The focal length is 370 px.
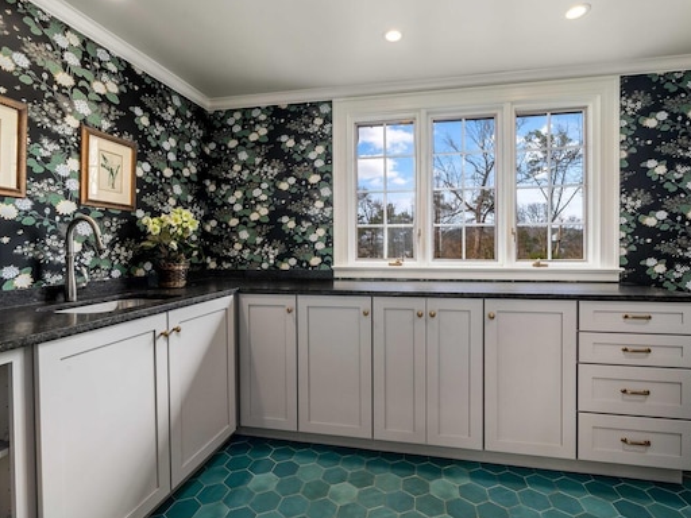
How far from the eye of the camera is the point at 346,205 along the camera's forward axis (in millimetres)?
2819

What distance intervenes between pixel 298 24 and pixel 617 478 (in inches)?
114

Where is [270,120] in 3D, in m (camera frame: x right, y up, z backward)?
(-0.58, 1.08, -2.91)

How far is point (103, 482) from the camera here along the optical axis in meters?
1.38

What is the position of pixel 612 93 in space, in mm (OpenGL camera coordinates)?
(1737, 1078, -2369)

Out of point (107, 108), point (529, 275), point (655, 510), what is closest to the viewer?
point (655, 510)

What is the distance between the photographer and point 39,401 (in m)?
1.15

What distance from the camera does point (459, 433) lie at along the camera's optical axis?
2034 mm

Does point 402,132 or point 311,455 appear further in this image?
point 402,132

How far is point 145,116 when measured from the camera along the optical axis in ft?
7.82

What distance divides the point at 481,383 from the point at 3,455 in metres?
1.94

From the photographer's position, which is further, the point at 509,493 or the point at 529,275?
the point at 529,275

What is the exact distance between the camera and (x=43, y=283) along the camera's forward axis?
70.1 inches

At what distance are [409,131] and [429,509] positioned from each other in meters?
2.38

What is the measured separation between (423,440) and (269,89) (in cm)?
260

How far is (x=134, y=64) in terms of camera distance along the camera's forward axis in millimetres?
2271

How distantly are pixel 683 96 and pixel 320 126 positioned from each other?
2370mm

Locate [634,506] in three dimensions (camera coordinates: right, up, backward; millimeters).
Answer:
(1311, -1119, -1673)

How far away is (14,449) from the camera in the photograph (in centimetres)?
112

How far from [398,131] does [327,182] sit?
2.22ft

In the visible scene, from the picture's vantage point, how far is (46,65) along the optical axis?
1.78 metres

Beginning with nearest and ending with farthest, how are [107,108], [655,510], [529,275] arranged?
[655,510]
[107,108]
[529,275]

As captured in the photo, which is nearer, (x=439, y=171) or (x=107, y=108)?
(x=107, y=108)
